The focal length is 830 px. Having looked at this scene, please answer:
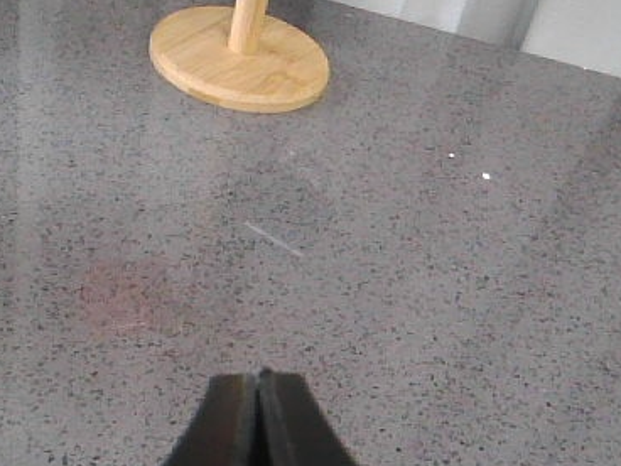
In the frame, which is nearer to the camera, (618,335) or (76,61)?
(618,335)

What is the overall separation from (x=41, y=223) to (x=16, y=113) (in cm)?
10.0

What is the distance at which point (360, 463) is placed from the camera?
363 mm

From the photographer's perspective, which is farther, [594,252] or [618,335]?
[594,252]

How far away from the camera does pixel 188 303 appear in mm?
409

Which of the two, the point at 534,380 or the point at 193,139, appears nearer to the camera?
the point at 534,380

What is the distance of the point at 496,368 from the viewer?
42.9cm

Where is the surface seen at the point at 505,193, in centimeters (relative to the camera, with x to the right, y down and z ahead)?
(12.6, -2.6, 55.3)

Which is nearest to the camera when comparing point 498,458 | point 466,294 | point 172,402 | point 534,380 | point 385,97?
point 172,402

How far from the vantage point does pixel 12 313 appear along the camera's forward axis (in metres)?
0.376

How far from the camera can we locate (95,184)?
460 millimetres

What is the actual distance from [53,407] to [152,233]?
0.123 metres

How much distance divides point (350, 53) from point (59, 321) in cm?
35.7

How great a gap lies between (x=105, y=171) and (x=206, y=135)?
0.077 metres

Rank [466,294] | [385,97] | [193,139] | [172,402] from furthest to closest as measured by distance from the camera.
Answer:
[385,97] > [193,139] > [466,294] > [172,402]

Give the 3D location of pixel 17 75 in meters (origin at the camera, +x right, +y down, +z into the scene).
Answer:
(-0.187, -0.101, 0.522)

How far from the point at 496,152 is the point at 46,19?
1.087 feet

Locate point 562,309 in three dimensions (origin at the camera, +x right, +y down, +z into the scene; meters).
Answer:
(0.140, 0.043, 0.477)

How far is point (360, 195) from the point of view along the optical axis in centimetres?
51.4

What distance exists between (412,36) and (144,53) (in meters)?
0.237

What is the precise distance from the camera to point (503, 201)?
0.546 metres

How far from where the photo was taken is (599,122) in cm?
65.9

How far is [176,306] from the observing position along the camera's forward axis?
40.6cm
